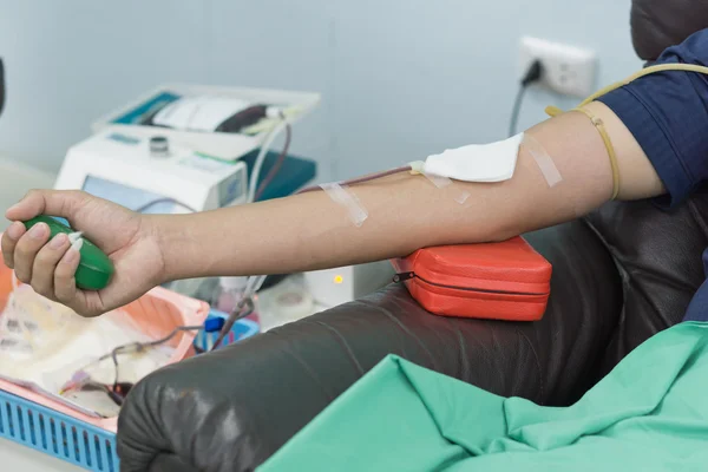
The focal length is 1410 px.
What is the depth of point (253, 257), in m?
1.246
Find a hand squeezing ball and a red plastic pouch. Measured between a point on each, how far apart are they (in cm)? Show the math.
Hand squeezing ball: pixel (89, 253), depth ~ 118.3 cm
Red plastic pouch: pixel (479, 280), depth ~ 122.7 cm
Gap across the image ~ 33.3 cm
Depth gap = 122.7 - 118.3 = 4.4 cm
Distance = sqrt(gap across the image**2 + depth gap**2) = sqrt(33.3**2 + 4.4**2) = 33.6 cm
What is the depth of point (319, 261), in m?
1.269
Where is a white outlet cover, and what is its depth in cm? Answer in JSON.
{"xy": [561, 65], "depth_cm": 180.4}
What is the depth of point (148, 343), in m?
1.435
